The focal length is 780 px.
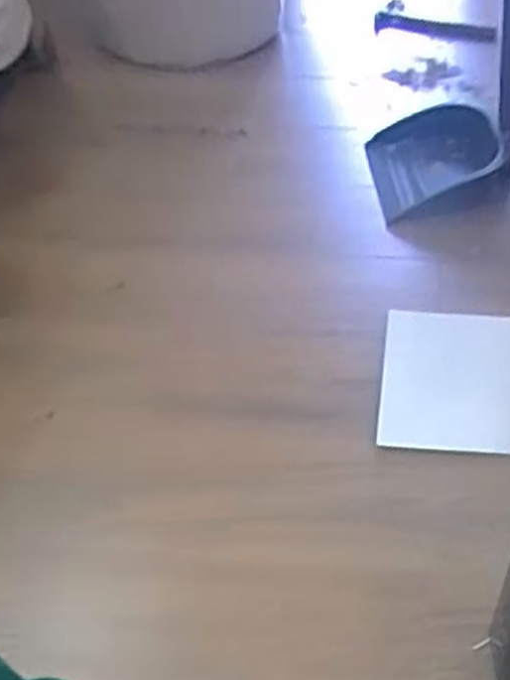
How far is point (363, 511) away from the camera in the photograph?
955mm

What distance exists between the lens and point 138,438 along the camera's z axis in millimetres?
1099

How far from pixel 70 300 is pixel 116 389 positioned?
0.248 metres

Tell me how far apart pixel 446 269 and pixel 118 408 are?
0.563m

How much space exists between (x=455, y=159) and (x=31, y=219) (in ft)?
2.448

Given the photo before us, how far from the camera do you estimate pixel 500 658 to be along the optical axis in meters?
0.781

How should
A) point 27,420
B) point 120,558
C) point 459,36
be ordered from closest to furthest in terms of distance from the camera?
point 120,558 → point 27,420 → point 459,36

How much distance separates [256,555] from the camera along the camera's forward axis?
92.1 cm

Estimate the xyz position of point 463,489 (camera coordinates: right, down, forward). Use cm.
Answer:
(26.4, 18.9, 95.8)

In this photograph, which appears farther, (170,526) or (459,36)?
(459,36)

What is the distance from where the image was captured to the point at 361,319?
122.6cm

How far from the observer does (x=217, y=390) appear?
1144 mm

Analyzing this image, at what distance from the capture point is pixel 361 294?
127.1 centimetres

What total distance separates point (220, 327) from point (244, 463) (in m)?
0.267

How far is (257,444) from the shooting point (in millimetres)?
1058

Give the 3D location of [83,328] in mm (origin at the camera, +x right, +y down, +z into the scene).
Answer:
(-247, -7, 1250)

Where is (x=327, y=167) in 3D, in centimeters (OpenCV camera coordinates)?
(13.8, -29.8, 149.4)

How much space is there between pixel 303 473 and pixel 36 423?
0.375m

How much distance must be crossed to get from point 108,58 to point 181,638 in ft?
4.373

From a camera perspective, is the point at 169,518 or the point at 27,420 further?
the point at 27,420

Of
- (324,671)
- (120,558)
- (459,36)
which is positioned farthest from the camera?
(459,36)

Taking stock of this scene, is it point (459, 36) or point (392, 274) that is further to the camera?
point (459, 36)

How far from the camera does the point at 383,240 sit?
1.364m
